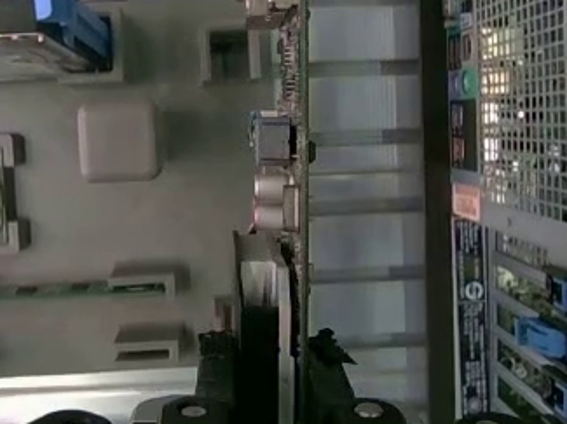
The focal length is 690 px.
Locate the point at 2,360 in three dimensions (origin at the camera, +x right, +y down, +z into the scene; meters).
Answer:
(-0.158, 0.083, 0.385)

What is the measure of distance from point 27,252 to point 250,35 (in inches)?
6.86

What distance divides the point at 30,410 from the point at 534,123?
0.315 metres

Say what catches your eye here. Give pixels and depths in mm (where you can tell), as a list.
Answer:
- gpu (283, 70)
- grey holder (119, 227): 386 mm

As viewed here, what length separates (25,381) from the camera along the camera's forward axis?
0.399m

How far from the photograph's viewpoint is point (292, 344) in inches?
5.55

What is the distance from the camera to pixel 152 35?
37.6 cm

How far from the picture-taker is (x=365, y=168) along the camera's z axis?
15.82 inches

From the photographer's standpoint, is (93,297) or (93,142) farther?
(93,297)

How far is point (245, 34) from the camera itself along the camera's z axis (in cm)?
34.4

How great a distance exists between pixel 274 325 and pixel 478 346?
0.289 m

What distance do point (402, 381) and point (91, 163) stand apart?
0.252 metres

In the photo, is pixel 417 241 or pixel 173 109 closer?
pixel 173 109

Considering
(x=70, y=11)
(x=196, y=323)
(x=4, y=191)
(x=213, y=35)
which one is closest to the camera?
(x=70, y=11)

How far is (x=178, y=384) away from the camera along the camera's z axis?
40.6 centimetres

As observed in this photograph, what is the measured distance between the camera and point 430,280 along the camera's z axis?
397 millimetres

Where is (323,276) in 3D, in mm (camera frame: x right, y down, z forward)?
(23, 37, 407)

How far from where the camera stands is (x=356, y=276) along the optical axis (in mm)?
409
